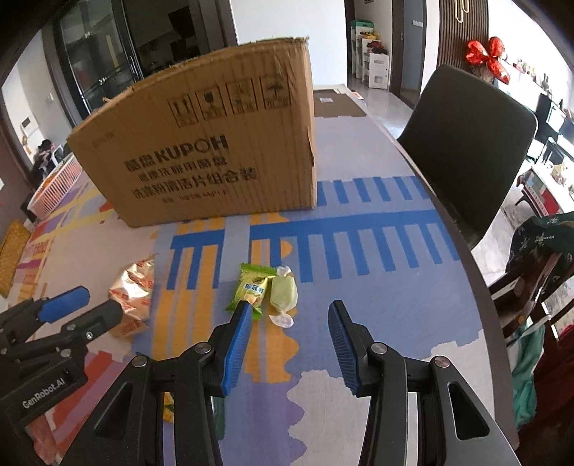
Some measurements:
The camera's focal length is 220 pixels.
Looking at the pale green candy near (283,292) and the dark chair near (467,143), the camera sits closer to the pale green candy.
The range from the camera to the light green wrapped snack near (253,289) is 15.5cm.
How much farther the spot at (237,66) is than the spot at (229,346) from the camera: 2.5cm.
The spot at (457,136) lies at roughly 41.8cm from the camera.
